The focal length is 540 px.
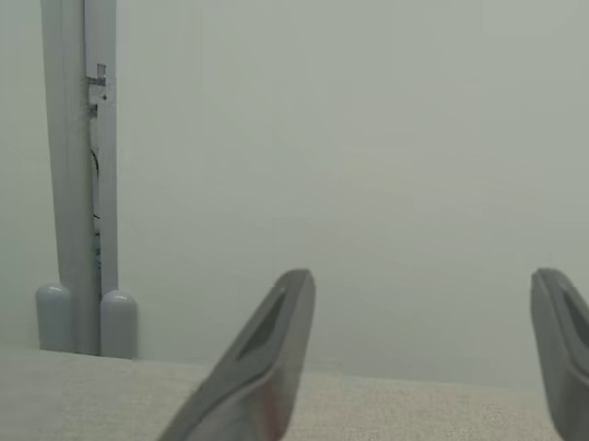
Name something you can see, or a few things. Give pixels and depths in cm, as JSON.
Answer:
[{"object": "pale wall", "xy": [478, 16], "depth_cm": 53.2}]

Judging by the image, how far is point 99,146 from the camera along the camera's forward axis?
63.0 cm

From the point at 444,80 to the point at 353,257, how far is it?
229mm

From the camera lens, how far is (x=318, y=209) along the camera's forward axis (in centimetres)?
62.6

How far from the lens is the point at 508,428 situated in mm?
341

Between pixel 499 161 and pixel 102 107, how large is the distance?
1.402ft

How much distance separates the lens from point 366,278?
65.4cm

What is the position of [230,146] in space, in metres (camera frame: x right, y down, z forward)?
(-0.066, -0.079, 0.611)

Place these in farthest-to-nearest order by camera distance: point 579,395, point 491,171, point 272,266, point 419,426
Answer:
point 272,266
point 491,171
point 419,426
point 579,395

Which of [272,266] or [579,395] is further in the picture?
[272,266]

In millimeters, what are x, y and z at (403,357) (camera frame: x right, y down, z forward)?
(141, 180, 690)

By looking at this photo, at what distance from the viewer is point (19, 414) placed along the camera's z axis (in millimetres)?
323

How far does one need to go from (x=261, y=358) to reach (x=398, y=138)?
0.526m

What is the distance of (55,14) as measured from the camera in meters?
0.584

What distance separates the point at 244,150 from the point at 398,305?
0.857 ft

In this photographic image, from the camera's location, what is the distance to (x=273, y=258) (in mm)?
654

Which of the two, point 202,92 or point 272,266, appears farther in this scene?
point 272,266

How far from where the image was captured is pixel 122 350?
2.298 feet
